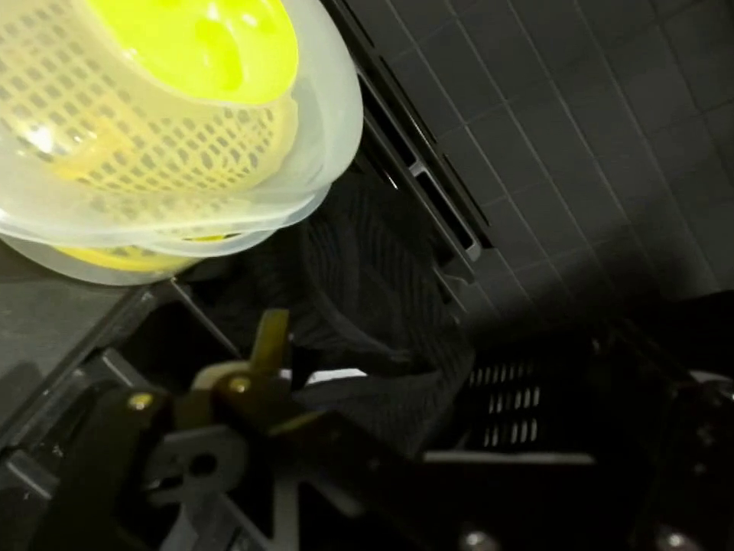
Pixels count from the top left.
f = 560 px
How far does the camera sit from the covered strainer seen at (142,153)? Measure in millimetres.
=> 204 mm
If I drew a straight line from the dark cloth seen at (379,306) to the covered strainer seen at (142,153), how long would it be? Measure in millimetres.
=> 205 mm
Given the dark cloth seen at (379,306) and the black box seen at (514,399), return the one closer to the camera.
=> the dark cloth
